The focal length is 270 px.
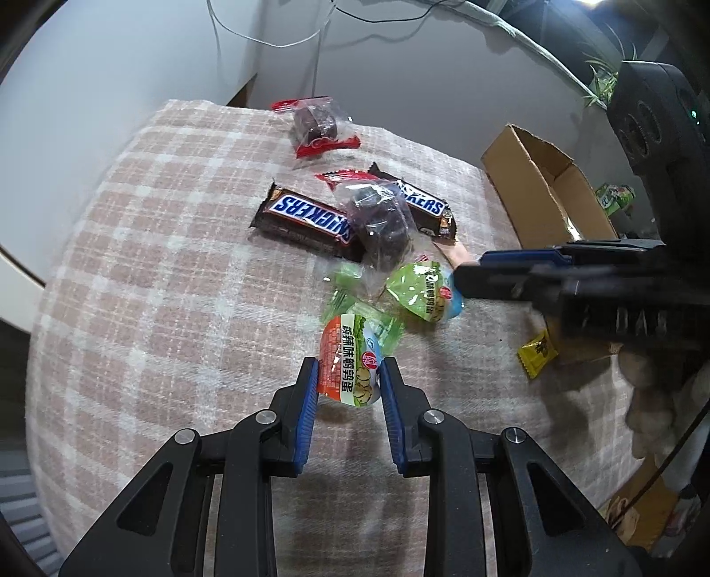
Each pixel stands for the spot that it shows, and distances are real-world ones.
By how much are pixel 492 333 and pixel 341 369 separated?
5.21 inches

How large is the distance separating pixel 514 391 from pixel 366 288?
5.45 inches

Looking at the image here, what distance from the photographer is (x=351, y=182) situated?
6.03 inches

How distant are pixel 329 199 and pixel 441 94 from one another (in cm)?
55.5

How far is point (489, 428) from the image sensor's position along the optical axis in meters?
0.155

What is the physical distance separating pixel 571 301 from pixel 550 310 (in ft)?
0.041

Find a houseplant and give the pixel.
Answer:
(601, 80)

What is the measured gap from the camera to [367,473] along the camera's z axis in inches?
5.00

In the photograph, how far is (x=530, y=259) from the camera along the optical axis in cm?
12.9

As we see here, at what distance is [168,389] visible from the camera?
0.384 feet

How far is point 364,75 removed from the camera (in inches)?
18.71

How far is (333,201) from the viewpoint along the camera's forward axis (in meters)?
0.190

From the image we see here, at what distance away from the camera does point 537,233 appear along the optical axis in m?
0.207

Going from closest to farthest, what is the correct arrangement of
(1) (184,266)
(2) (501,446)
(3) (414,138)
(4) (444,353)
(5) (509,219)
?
(2) (501,446)
(1) (184,266)
(4) (444,353)
(5) (509,219)
(3) (414,138)

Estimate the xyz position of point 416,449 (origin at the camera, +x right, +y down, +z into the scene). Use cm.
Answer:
(1.9, 4.4, 6.7)

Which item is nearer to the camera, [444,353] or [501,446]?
[501,446]

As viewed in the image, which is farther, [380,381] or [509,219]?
[509,219]

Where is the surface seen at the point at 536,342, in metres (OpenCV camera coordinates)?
(0.155, 0.039, 0.187)
